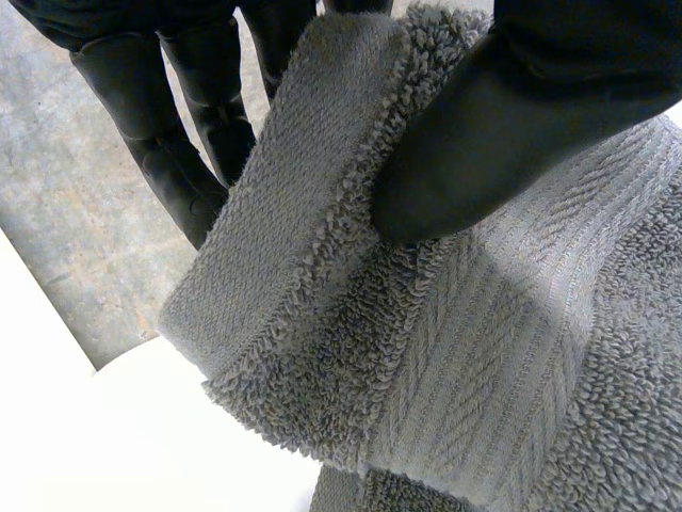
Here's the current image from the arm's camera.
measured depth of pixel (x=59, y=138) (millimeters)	541
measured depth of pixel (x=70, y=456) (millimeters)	380
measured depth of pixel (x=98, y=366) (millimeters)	607
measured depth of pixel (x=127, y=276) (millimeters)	595
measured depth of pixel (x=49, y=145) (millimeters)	541
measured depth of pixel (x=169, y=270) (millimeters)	605
